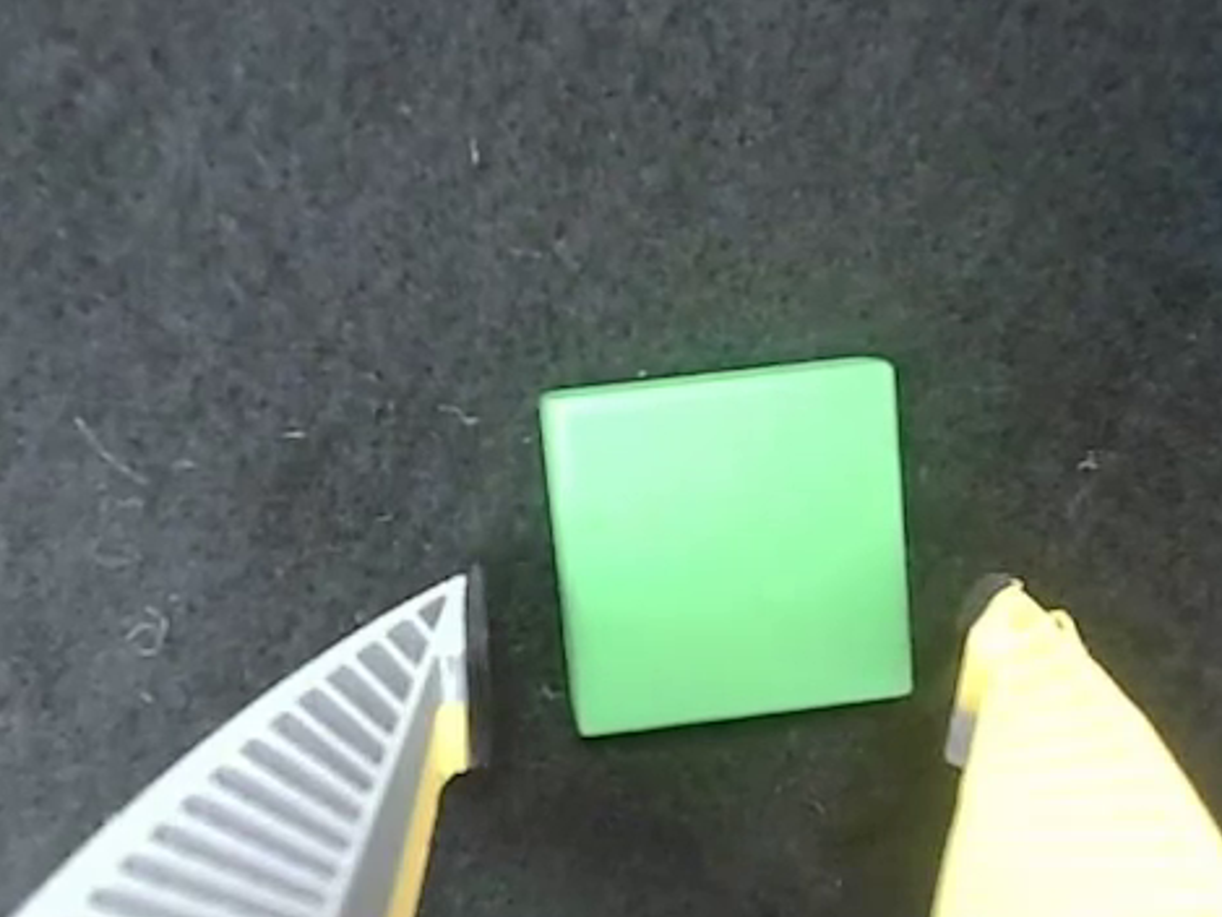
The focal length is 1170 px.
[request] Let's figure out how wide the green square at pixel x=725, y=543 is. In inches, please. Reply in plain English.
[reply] The breadth of the green square at pixel x=725, y=543 is about 1.5 in.
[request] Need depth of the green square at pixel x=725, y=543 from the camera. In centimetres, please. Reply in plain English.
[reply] The green square at pixel x=725, y=543 appears at a camera distance of 12.7 cm.
